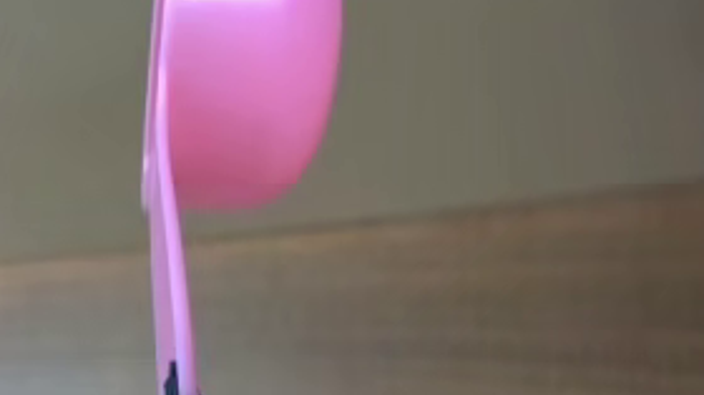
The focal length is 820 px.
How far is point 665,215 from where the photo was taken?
545mm

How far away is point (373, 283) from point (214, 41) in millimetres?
460

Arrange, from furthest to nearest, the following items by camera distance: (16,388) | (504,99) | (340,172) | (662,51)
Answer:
(16,388), (340,172), (504,99), (662,51)

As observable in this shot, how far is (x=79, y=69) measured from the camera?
1.582 feet

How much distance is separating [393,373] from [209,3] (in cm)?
43.5

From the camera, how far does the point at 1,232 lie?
25.20 inches

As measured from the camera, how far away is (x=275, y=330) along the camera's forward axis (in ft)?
1.866

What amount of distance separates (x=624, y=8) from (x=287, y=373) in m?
0.299

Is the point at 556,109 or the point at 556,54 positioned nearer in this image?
the point at 556,54

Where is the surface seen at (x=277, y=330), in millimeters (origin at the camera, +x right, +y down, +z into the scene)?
(-53, 91, 568)

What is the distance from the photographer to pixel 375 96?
0.497 m

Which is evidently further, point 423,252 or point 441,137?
point 423,252

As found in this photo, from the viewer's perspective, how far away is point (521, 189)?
0.565 m

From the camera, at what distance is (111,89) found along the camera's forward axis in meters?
0.496

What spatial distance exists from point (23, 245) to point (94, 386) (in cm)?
14.8

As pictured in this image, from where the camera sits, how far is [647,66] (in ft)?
1.546

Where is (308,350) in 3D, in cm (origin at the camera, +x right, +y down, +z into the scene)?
(-3.2, 10.2, 55.3)

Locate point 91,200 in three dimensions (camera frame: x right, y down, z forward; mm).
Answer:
(-197, 2, 597)

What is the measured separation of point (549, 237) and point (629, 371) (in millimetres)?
99

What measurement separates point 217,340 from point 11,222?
0.667 feet

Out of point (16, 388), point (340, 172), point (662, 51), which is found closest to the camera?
point (662, 51)

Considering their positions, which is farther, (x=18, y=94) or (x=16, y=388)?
(x=16, y=388)

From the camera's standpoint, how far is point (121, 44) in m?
0.465
